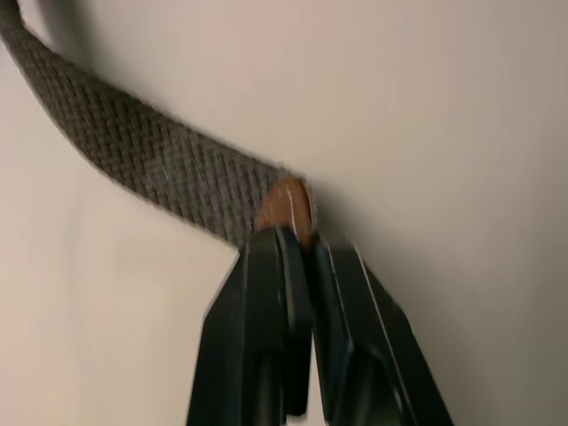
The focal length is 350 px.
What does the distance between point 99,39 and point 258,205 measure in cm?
10.8

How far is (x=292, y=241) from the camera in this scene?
0.264 feet

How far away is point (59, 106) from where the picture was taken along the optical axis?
0.137 m

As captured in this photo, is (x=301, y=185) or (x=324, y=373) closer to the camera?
(x=324, y=373)

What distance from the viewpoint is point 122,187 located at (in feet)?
0.483

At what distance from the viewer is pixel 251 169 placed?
0.120 metres

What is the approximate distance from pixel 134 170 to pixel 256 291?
9.3 centimetres

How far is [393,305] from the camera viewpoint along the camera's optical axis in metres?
0.066

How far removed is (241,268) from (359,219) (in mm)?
49

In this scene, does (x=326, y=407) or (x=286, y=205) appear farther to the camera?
(x=286, y=205)

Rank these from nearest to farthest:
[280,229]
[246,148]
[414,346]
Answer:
[414,346] → [280,229] → [246,148]

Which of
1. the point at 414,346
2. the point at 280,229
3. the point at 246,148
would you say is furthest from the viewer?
the point at 246,148

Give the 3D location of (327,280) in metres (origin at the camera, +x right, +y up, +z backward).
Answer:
(0.009, -0.014, -0.069)

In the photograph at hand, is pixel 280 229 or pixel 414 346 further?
pixel 280 229

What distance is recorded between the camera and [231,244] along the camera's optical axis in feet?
0.402

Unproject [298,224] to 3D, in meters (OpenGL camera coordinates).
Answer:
(0.004, -0.003, -0.089)

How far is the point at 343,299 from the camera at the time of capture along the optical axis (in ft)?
0.211

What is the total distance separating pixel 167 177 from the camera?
0.130 meters

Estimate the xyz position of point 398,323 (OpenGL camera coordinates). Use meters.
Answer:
(0.021, -0.020, -0.063)

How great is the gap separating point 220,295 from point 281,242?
0.020 meters

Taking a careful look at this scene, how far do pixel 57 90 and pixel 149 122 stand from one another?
3.9 centimetres

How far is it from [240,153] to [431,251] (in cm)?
6.9

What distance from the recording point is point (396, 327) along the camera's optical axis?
2.46 inches
